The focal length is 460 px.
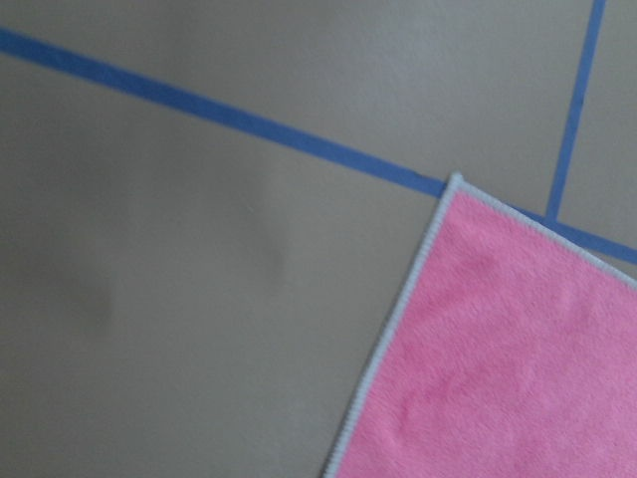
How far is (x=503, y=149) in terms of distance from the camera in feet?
0.921

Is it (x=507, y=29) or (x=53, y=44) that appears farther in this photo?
(x=507, y=29)

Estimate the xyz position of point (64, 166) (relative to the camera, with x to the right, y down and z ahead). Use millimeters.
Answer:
(-112, -33, 204)

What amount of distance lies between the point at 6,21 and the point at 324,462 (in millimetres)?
260

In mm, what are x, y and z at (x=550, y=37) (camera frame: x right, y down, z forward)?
(146, -128, 289)

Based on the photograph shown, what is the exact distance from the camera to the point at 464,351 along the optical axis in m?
0.276

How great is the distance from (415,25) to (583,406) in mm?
267

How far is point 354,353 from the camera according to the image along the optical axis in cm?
25.4

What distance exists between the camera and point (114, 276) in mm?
213

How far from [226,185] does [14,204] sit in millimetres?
91

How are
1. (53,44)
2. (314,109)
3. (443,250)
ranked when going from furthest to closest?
(443,250)
(314,109)
(53,44)

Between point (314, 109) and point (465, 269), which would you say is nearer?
point (314, 109)

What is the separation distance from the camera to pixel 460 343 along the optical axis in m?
0.275

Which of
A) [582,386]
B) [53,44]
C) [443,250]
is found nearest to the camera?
[53,44]

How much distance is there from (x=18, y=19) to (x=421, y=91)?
0.198m

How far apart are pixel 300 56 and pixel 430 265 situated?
0.135m

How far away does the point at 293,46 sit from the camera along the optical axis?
23.6 centimetres

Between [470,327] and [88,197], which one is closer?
[88,197]

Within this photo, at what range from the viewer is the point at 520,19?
28.1 cm

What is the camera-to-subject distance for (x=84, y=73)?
0.669 ft

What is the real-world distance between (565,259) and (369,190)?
14.6cm

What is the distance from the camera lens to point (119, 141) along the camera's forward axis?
0.211 meters

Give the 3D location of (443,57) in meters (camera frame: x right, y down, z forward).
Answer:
(0.072, -0.105, 0.265)
